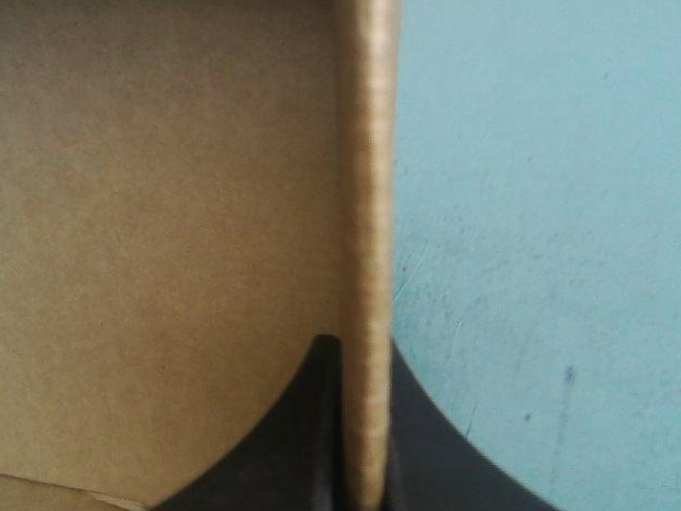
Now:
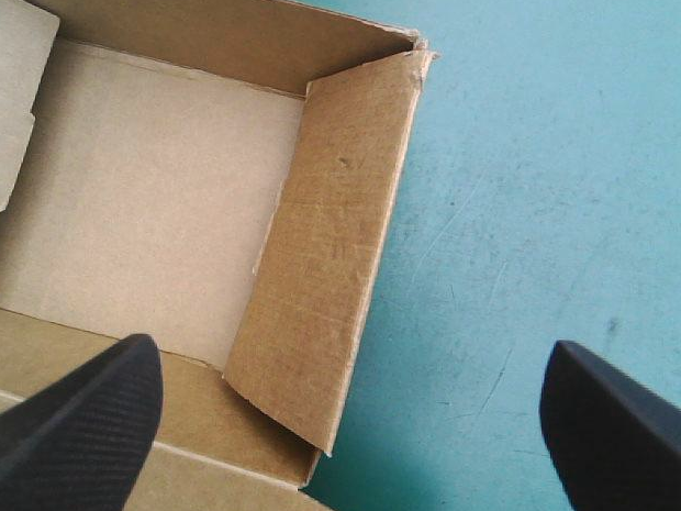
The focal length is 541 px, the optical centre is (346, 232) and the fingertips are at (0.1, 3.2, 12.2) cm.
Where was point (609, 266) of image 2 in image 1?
[558, 317]
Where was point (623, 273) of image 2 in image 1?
[573, 322]
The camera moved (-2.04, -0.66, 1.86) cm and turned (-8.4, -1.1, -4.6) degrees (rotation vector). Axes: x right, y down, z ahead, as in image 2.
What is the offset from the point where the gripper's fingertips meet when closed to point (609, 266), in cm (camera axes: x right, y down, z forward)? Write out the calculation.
Match in image 1: (558, 317)
Lens distortion: small
Without the rotation = (558, 317) rotated by (8.4, 1.1, 4.6) degrees = (563, 254)
Shift in x = 563 - 609 = -46 px
Pixels from centre = 563 - 346 = 217 px
Depth = (focal length × move right - pixels from centre × move ahead) / shift = (541 × (-2.04) - 217 × 1.86) / (-46) = (-1103.64 - 403.62) / (-46) = -1507.26 / (-46) = 32.8 cm
Right of the camera ≈ 15.7 cm
Down from the camera ≈ 2.0 cm
From the fingertips = (right, down, depth) - fingertips = (15.7, 2.0, 32.8) - (0.1, 3.2, 12.2) = (15.6, -1.2, 20.6) cm
Between the fingers? no
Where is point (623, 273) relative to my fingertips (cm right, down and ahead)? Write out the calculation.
Match in image 1: (573, 322)
Lens distortion: small
Without the rotation = (573, 322) rotated by (8.4, 1.1, 4.6) degrees = (577, 260)
Shift in x = 577 - 623 = -46 px
Pixels from centre = 577 - 346 = 231 px
Depth = (focal length × move right - pixels from centre × move ahead) / shift = (541 × (-2.04) - 231 × 1.86) / (-46) = (-1103.64 - 429.66) / (-46) = -1533.3 / (-46) = 33.3 cm
Right of the camera ≈ 16.8 cm
Down from the camera ≈ 2.5 cm
From the fingertips = (right, down, depth) - fingertips = (16.8, 2.5, 33.3) - (0.1, 3.2, 12.2) = (16.7, -0.7, 21.1) cm
Between the fingers? no
